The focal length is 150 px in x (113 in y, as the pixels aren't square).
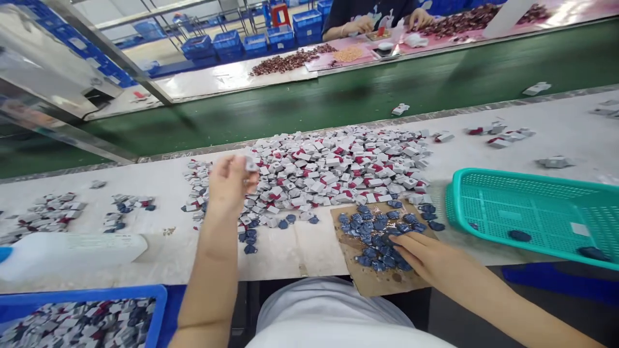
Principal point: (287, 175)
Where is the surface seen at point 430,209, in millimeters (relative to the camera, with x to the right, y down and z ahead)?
(264, 83, 282)

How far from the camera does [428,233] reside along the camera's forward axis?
26.9 cm

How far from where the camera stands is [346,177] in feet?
1.042

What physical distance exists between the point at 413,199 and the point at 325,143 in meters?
0.221

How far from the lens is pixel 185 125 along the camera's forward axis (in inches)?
31.15

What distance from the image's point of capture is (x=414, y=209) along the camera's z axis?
0.293 metres

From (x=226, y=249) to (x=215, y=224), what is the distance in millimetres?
51

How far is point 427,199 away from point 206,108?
0.935 meters

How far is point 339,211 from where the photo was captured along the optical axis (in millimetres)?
312

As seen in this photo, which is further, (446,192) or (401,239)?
(446,192)

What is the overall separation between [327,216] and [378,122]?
1.216 feet

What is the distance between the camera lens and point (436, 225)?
269 millimetres

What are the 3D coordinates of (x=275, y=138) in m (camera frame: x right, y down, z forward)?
(-0.030, -0.119, 0.369)

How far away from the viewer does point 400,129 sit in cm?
38.6

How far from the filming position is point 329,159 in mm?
296

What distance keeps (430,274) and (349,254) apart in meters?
0.108

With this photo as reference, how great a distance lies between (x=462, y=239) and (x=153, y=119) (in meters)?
1.212

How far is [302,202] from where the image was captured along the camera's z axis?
0.950 ft

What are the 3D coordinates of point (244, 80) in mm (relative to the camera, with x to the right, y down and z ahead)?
(-208, -612, 731)
